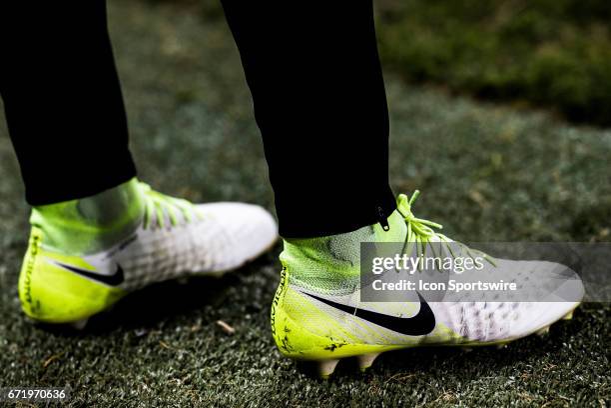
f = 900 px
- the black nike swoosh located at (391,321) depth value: 845 mm
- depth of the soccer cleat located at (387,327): 847 mm
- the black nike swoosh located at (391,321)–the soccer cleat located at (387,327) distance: 7 mm
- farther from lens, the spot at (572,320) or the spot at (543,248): The spot at (543,248)
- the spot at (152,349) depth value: 939 mm
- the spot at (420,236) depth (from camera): 859 mm
